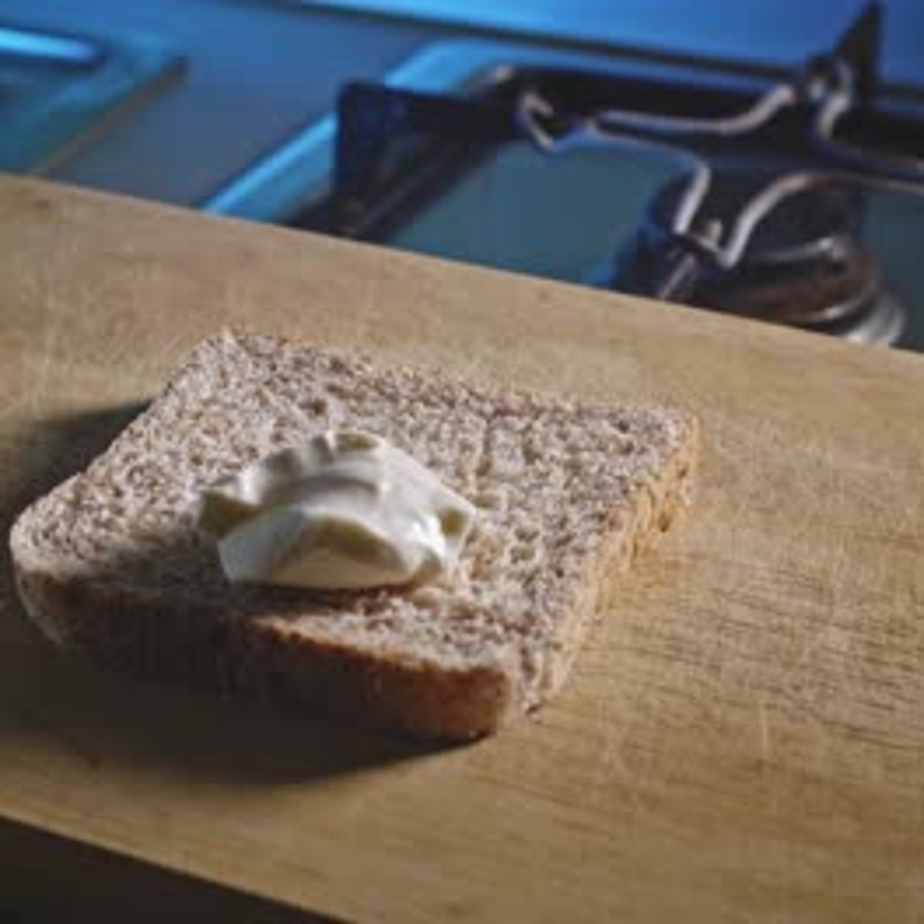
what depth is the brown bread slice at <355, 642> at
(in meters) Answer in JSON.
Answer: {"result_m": 0.543}
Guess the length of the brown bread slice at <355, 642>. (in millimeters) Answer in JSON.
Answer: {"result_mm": 125}
